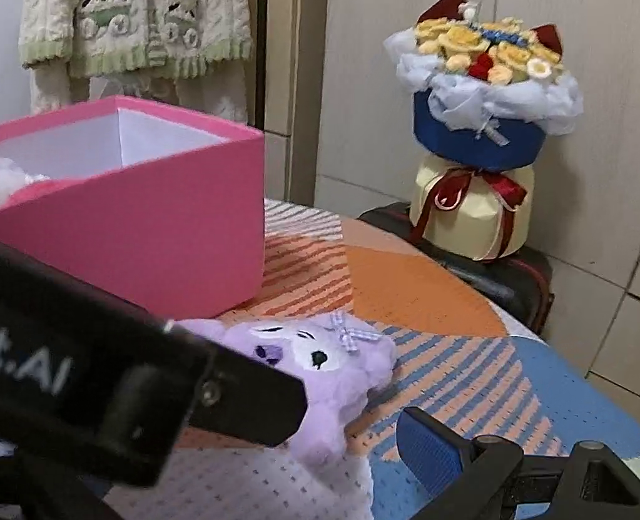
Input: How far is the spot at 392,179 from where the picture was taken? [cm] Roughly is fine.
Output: 97 centimeters
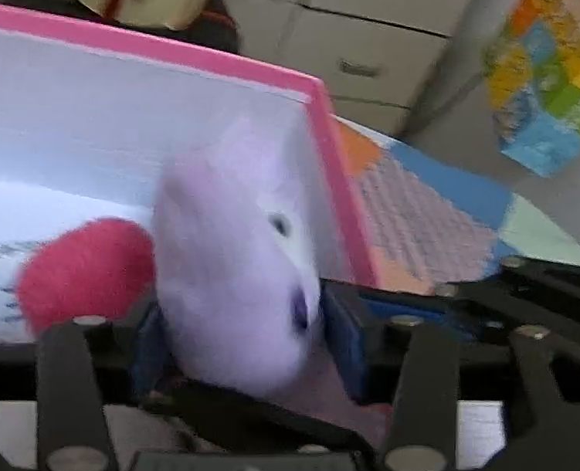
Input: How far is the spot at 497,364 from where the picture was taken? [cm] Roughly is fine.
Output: 10 centimeters
